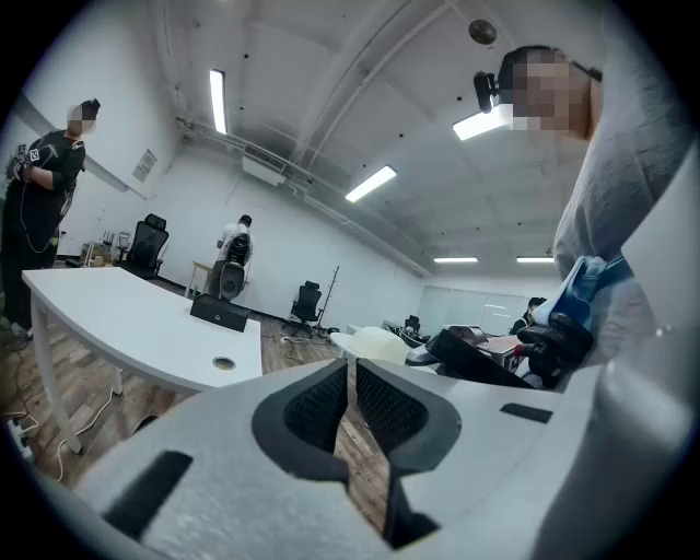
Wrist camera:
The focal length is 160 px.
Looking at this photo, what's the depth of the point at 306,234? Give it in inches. 146
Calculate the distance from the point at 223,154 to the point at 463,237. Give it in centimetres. 626
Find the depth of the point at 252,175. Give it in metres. 2.99
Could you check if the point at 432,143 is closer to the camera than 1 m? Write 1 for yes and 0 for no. 0
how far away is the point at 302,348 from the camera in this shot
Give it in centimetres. 250
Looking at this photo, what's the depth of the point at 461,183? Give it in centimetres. 242
